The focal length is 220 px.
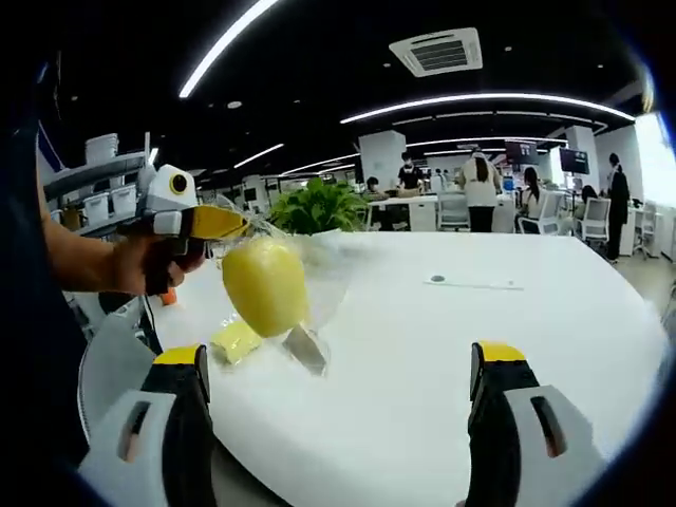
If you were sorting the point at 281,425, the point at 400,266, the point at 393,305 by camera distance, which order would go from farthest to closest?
the point at 400,266, the point at 393,305, the point at 281,425

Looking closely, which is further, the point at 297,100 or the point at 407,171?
the point at 407,171

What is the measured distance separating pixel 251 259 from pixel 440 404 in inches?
11.11

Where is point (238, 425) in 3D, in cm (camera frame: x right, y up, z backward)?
(-14.0, -24.4, -21.3)

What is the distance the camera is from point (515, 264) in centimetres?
54.3

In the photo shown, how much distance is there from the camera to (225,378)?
0.31m

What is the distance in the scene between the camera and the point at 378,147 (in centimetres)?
523.4

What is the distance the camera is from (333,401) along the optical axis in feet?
0.84

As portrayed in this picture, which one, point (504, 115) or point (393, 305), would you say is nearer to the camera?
point (393, 305)

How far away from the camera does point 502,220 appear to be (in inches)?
93.72

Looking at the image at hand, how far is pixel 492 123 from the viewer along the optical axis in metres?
4.03

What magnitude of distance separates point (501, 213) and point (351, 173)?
394.7cm

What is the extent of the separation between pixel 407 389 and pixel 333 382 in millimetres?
111

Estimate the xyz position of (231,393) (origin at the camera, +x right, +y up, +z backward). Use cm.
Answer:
(-17.4, -23.3, -27.4)

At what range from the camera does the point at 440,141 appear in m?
5.17

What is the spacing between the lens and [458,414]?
189 millimetres

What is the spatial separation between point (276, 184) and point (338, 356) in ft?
18.90

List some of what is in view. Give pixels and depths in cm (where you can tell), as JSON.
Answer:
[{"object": "rounded yellow silicone block", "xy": [264, 285], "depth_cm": 15.2}, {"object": "flatter pale yellow block", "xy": [235, 341], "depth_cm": 35.8}, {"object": "thin flat strip", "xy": [472, 282], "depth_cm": 51.1}, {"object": "leafy green plant", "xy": [317, 207], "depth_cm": 74.6}, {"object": "tabletop", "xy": [423, 358], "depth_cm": 30.9}, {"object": "clear plastic bag", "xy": [317, 269]}]
